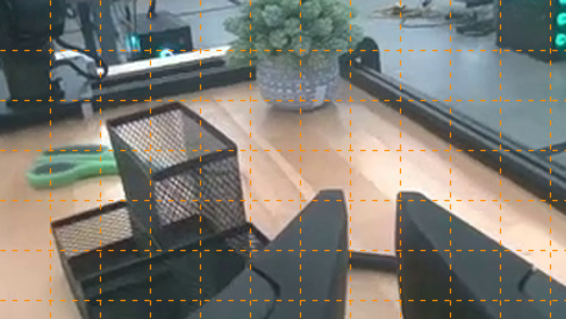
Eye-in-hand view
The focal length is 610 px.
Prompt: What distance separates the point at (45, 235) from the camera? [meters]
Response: 0.497 m

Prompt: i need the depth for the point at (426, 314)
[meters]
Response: 0.086 m

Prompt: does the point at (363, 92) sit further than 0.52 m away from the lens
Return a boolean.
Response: True

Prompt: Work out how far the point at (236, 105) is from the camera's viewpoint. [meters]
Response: 0.741 m

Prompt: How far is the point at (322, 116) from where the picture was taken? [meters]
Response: 0.680 m

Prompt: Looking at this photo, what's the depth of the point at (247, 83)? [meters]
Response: 0.824 m

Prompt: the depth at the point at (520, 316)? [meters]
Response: 0.063 m

